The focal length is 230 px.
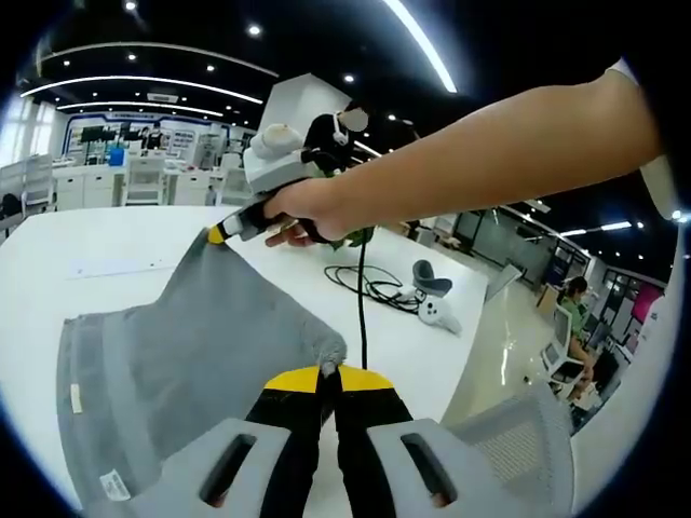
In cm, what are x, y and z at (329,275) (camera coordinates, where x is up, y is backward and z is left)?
(-3.0, -65.8, 2.5)

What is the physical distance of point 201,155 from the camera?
8.913 ft

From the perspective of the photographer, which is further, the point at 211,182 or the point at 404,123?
the point at 404,123

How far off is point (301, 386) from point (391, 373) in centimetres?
31.6

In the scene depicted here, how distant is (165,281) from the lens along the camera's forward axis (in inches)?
14.58

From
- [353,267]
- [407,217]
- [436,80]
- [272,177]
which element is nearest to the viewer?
[407,217]

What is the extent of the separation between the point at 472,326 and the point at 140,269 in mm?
901

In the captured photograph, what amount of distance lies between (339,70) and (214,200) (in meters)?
2.657

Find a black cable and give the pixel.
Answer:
[373,286]

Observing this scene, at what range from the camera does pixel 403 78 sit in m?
2.339

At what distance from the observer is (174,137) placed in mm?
4200

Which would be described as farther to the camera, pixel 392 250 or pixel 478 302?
pixel 392 250

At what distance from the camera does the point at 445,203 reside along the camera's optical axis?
17.8 cm

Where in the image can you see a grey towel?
(184,356)

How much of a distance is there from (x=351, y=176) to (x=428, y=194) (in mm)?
72

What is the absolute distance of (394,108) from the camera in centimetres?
328.7

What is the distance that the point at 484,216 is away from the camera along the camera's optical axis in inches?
217.68

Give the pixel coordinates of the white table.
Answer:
[119, 243]

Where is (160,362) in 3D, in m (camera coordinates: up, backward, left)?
(-0.125, -0.211, 0.231)

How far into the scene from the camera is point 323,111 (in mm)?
2961
